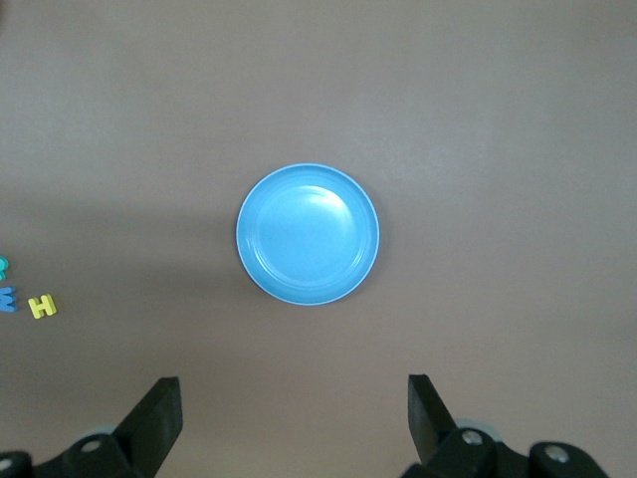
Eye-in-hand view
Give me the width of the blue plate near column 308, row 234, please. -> 199 mm.
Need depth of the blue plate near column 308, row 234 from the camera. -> 550 mm.
